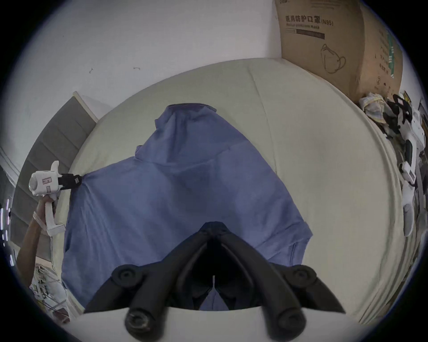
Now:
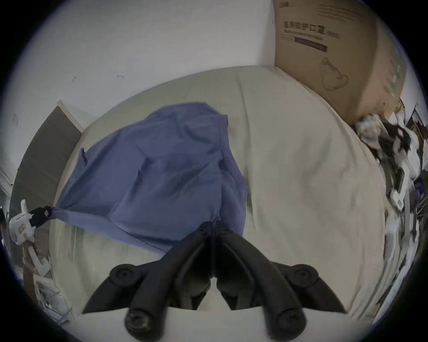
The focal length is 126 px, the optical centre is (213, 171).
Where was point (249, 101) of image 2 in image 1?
[259, 82]
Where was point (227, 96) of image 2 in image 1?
[239, 80]
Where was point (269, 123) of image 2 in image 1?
[278, 96]
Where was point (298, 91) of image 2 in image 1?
[304, 76]
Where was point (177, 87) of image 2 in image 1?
[191, 78]
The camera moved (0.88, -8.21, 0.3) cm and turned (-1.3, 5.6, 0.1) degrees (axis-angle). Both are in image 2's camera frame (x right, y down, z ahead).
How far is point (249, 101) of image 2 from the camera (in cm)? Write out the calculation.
Same point in image 1: (259, 82)
Lens distortion: too large to triangulate
Depth by eye ≈ 31.8 cm
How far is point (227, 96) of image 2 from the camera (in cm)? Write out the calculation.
Same point in image 1: (239, 80)
Lens distortion: too large to triangulate
Depth by eye ≈ 35.0 cm
